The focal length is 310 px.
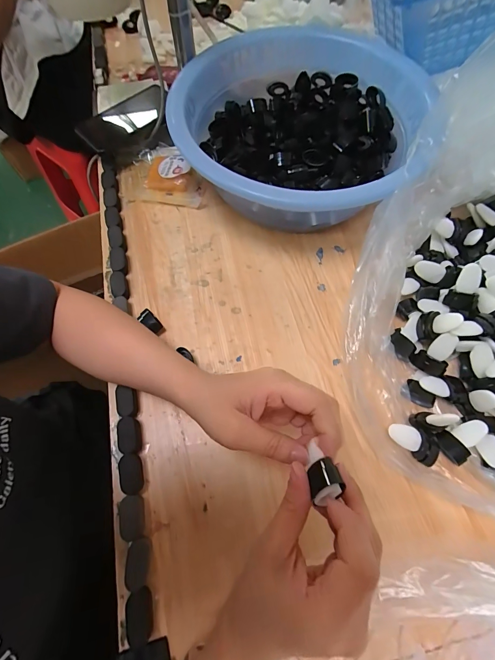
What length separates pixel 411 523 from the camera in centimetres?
29.6

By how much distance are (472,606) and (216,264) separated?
406 mm

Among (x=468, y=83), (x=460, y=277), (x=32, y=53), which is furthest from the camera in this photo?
(x=32, y=53)

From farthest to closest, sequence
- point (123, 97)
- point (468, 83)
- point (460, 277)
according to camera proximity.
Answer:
point (123, 97) > point (468, 83) > point (460, 277)

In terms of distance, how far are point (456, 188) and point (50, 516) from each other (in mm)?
655

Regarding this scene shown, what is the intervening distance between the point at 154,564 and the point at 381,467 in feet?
0.790

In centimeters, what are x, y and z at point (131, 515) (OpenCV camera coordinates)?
(-11.0, 17.4, 28.7)

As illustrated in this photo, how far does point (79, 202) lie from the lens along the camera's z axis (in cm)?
109.0

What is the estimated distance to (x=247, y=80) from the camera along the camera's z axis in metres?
0.494

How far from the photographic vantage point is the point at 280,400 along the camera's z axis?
0.709ft

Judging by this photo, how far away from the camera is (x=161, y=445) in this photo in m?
0.327

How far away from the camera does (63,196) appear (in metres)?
1.068

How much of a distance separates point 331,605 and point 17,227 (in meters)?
2.003

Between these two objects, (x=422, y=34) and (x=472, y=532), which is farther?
(x=422, y=34)

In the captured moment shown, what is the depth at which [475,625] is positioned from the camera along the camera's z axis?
10.50 inches

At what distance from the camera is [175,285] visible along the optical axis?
41.0 centimetres

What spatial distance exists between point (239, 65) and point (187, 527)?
24.82 inches

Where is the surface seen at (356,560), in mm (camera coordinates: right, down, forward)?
(54, 115, 154)

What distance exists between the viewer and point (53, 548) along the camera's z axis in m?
0.351

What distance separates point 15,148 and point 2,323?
140.5 centimetres

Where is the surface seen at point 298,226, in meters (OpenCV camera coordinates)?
(0.068, -0.141, 0.415)

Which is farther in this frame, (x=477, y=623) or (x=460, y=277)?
(x=460, y=277)

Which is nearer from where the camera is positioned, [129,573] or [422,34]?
[129,573]
